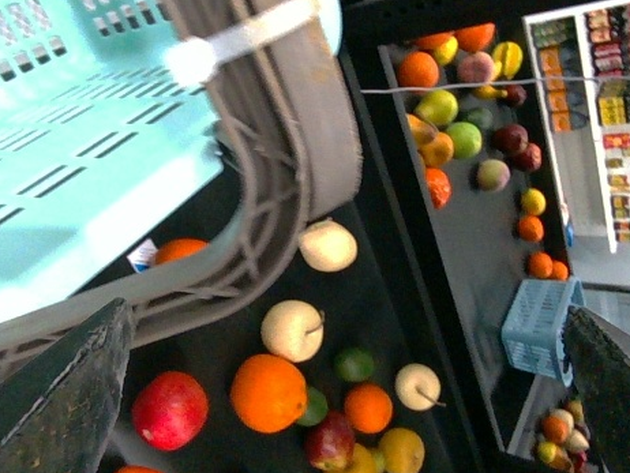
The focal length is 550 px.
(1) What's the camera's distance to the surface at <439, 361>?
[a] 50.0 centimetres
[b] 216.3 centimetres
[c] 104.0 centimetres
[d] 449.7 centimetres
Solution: c
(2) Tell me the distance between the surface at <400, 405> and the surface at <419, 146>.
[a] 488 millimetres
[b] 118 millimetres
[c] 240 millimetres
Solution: a
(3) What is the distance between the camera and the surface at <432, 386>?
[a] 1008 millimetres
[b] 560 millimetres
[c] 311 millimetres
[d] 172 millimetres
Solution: a
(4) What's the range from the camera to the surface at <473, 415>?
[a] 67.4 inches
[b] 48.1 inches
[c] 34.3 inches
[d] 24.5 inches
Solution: b
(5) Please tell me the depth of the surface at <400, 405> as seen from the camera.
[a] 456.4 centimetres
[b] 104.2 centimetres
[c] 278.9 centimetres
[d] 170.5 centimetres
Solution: b
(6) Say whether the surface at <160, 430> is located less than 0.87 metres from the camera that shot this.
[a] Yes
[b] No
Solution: a
